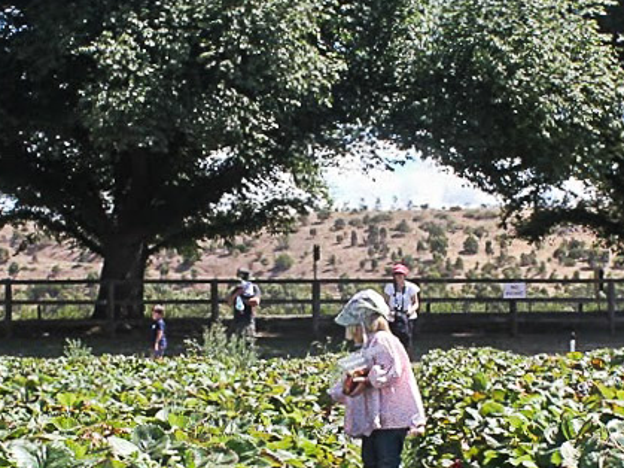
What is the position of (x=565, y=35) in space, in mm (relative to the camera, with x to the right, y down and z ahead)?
(5455, -4281, 28629)

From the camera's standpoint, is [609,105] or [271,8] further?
[609,105]

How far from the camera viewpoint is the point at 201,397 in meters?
8.84

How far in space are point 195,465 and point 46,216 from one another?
88.3 feet

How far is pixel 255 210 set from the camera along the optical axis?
31.9 m

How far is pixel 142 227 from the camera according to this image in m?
31.2

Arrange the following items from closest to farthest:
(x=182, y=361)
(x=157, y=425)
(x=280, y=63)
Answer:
(x=157, y=425), (x=182, y=361), (x=280, y=63)

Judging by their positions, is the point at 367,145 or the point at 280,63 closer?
the point at 280,63

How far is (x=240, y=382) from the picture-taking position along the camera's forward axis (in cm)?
1091

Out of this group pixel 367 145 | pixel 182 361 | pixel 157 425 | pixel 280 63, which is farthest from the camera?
pixel 367 145

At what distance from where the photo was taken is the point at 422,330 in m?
30.7

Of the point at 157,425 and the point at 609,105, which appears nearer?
the point at 157,425

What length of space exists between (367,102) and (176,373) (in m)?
18.7

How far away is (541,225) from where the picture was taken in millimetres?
36920

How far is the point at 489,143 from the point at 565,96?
6.20ft

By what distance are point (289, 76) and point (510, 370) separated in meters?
14.7

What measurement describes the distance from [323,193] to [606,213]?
1064 centimetres

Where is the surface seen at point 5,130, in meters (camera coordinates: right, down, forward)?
(-6.05, -2.05, 26.93)

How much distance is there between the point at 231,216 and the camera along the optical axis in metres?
32.0

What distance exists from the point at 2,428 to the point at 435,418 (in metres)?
4.86

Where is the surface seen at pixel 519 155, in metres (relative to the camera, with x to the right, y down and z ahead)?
(4.56, -1.72, 29.28)

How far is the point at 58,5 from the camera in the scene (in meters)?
25.9

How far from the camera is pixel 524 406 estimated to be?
7.24 metres
